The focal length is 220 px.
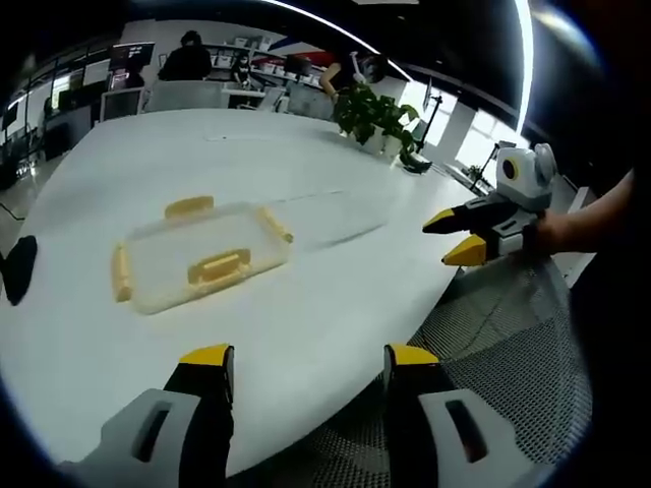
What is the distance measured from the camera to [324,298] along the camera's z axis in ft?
0.69

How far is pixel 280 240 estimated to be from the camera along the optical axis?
0.832 feet

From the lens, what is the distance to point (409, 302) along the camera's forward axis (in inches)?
9.56

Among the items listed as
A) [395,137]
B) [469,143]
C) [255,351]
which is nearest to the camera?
[255,351]

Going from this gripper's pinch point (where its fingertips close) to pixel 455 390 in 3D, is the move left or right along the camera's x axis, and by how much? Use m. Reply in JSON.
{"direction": "right", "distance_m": 0.054}

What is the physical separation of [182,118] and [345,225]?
0.79 m

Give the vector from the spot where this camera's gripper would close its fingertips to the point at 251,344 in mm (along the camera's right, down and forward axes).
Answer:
(-51, 26, 27)

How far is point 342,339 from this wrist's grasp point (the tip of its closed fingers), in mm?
69

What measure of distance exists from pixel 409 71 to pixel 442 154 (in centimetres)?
254.3

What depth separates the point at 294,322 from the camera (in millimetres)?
179

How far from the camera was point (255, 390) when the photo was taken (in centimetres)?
12.4

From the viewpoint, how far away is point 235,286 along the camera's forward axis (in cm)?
18.7

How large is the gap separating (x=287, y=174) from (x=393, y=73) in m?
6.58

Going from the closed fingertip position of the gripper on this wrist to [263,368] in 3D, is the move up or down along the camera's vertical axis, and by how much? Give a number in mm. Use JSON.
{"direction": "down", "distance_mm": 41}

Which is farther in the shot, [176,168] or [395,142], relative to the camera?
[395,142]

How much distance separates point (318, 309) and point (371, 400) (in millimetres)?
98

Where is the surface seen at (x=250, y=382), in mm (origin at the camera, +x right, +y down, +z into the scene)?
(-50, 99, 127)

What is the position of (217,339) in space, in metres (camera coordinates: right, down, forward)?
(-0.080, 0.072, 0.144)

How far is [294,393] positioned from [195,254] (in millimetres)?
161

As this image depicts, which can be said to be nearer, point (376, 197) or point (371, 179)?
point (376, 197)

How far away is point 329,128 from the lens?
1077 millimetres

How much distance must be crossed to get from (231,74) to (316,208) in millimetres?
4980

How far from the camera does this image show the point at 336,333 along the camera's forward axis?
0.600 feet

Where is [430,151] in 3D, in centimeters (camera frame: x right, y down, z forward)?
(295.1, -250.3, 478.1)

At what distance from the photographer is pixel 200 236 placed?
0.711ft

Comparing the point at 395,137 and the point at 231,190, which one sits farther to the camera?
the point at 395,137

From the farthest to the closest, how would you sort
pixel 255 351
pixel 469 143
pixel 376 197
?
pixel 469 143 → pixel 376 197 → pixel 255 351
